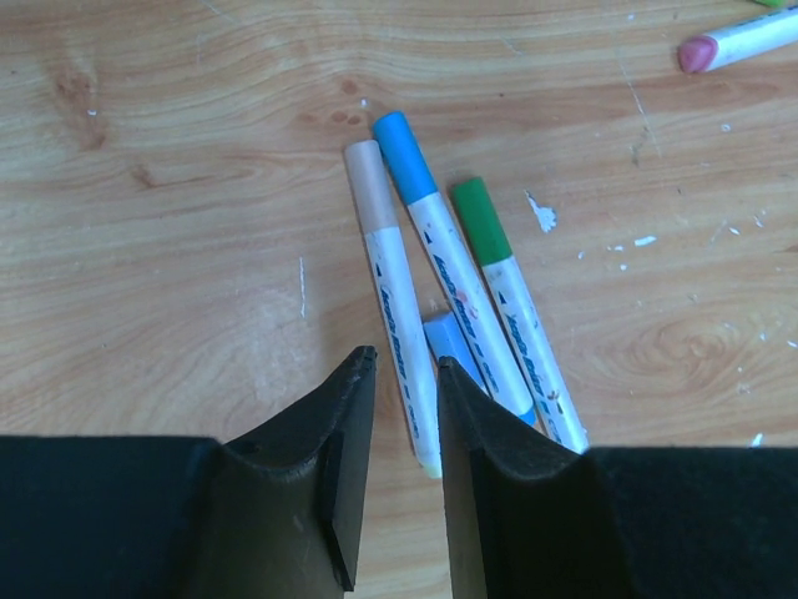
Determine whether the beige-capped pen near (405, 337) is narrower than 0.026 m.
Yes
bigger one? the blue cap near (402, 144) vs the beige-capped pen near (405, 337)
The beige-capped pen, at its longest.
Find the depth of the beige cap near (365, 177). I need it in m. No need to be exact.
Somewhere near 0.17 m.
Roughly how far is the blue cap near (402, 144) from the beige-capped pen near (405, 337) in the actual scene? I need it in m. No need to be exact.
roughly 0.07 m
What's the camera's distance to the green cap near (479, 219)? I need it in m. No need to be exact.
The depth is 0.17 m.
What distance is the beige-capped pen near (405, 337) from the camera at? I need it in m. No need to be exact.
That's 0.17 m.
